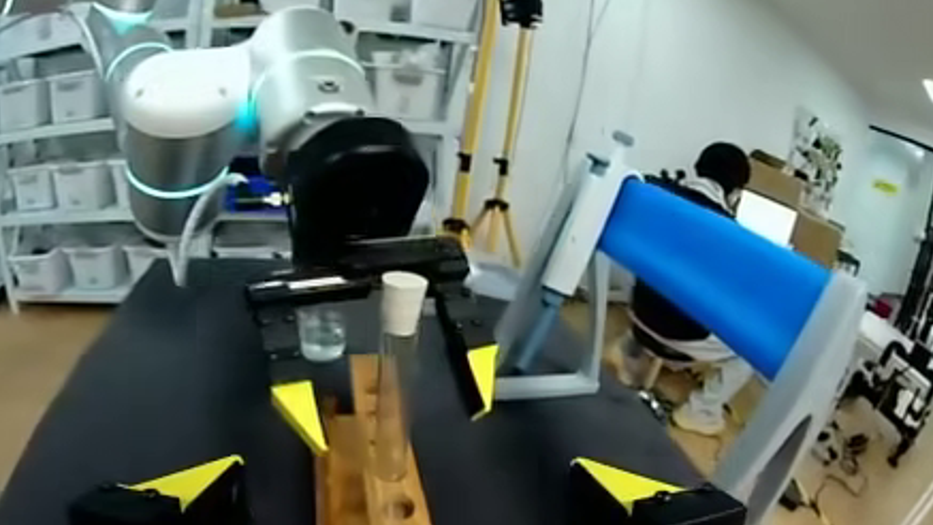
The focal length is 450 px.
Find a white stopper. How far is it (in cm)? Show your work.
Position in the image: (404, 289)
Edge pixels: (405, 272), (405, 336)
Size in the image = 336 − 272 = 64 px
Physical size ≈ 3.1 cm
Distance from the camera = focal length × physical size / size in the image = 450 × 3.1 / 64 = 21.8 cm
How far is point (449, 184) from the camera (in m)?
2.38
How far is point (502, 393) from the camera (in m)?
0.49
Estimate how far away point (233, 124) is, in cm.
32.2
